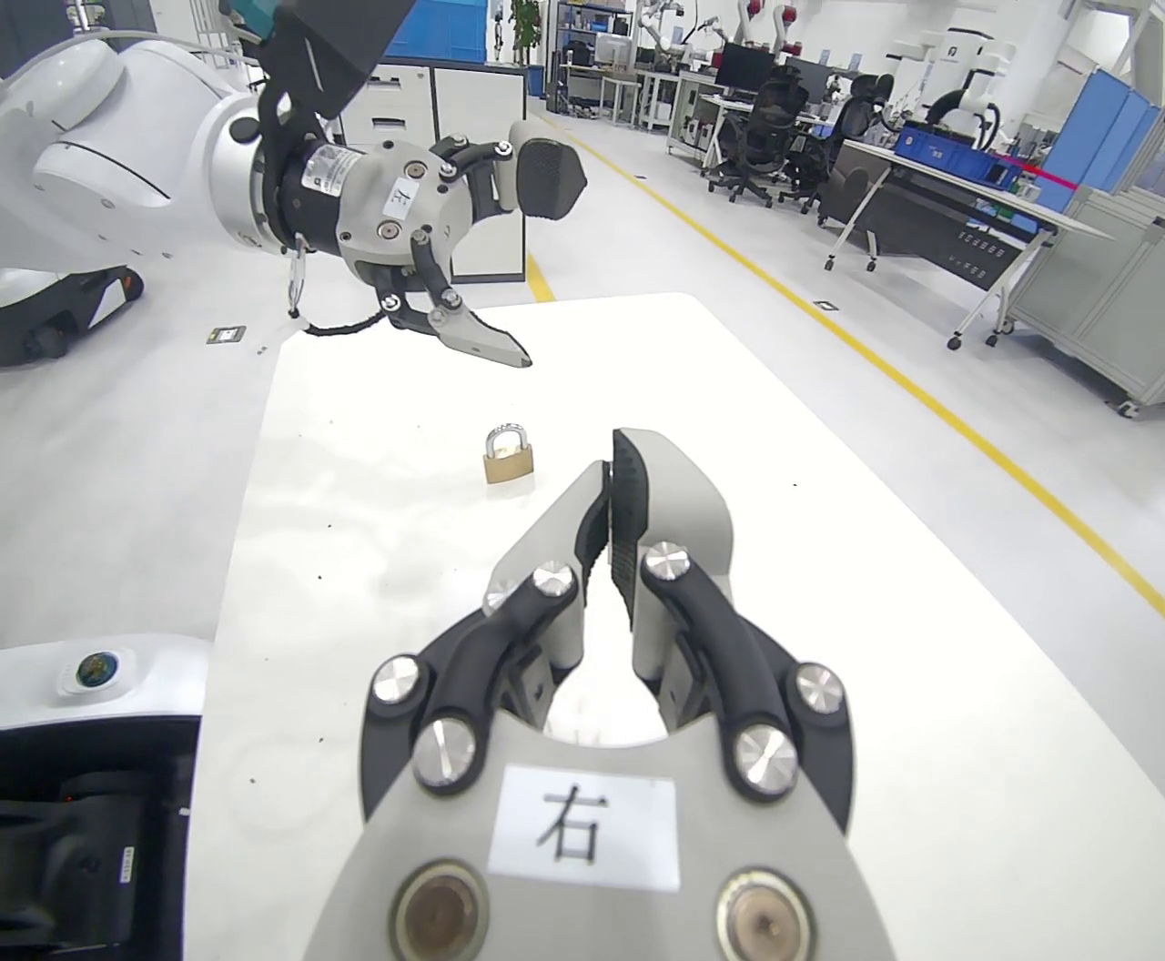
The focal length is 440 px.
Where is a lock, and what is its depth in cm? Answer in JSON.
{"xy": [508, 451], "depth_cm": 39.3}
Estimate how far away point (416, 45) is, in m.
1.609
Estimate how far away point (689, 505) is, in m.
0.093
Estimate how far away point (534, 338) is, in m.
0.584
